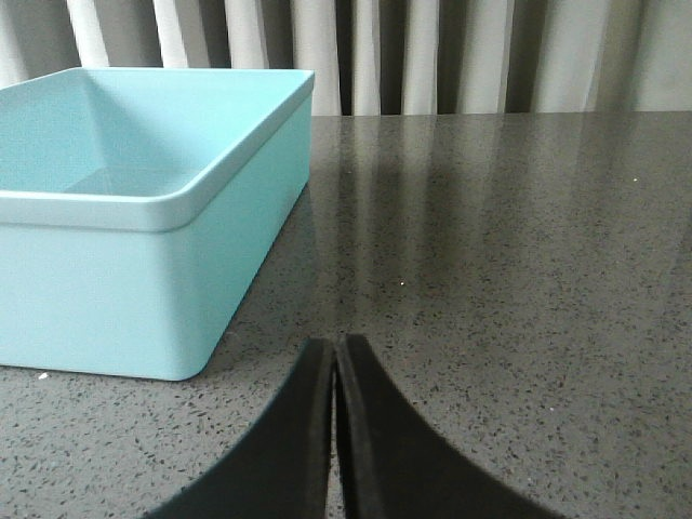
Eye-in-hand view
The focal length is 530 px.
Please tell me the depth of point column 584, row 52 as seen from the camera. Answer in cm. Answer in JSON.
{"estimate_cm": 69.2}
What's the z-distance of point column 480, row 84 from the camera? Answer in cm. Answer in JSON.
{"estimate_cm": 72.9}
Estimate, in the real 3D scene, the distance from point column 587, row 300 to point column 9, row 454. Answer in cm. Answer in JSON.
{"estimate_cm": 31.2}
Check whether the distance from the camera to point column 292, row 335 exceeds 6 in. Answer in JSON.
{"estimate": true}
